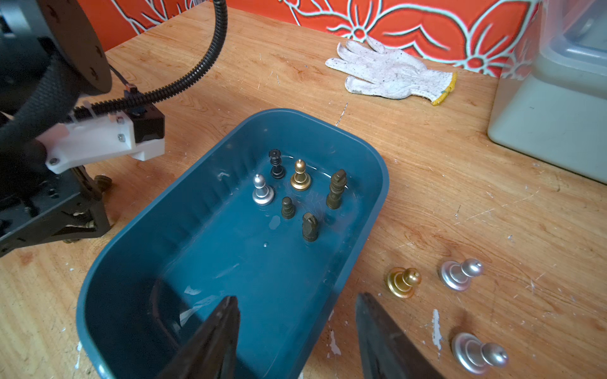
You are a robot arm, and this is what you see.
As the picture shows it, must the silver pawn at <264, 192> be moved right or left so that it lines up with the unmoving gripper?

right

If the gold pawn at <300, 179> had to go to where the silver pawn at <264, 192> is, what would the move be in the camera's left/right, up/down and forward/back directions? Measure in metres.

0.041 left, then 0.014 down, then 0.011 back

